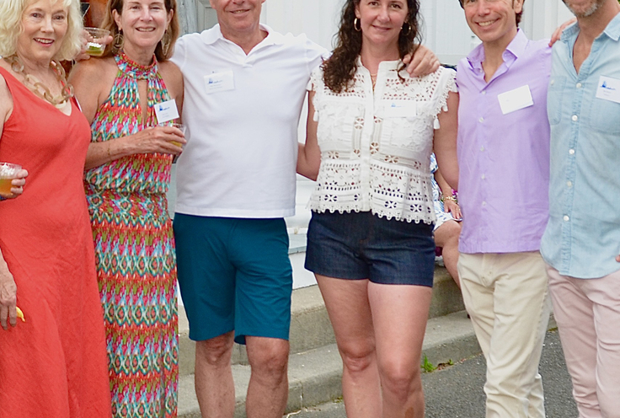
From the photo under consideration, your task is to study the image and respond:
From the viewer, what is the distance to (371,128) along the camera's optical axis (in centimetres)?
440

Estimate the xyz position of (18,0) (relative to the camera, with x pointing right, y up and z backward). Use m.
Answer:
(-0.99, 0.71, -4.03)

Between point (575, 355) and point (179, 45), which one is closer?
point (575, 355)

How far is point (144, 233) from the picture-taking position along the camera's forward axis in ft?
14.5

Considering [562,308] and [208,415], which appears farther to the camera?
[208,415]

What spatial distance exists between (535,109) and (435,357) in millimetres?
3322

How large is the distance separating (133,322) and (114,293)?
13cm

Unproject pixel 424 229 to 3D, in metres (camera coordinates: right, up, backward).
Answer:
(0.43, -0.08, -4.46)

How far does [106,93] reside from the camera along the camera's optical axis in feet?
14.5

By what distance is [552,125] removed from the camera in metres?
3.96

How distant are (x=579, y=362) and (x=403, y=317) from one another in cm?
70

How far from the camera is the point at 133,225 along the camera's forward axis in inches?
173

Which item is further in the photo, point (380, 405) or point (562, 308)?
point (380, 405)

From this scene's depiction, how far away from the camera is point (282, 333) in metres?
4.66

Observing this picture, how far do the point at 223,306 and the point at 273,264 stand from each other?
0.85ft

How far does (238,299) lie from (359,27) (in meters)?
1.15

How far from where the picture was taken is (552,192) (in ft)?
12.9

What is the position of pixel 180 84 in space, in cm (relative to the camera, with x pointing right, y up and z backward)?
(-51, 49, -466)

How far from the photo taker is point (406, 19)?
14.6 ft

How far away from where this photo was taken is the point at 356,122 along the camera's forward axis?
4.42 meters

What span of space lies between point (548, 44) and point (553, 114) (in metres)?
0.44
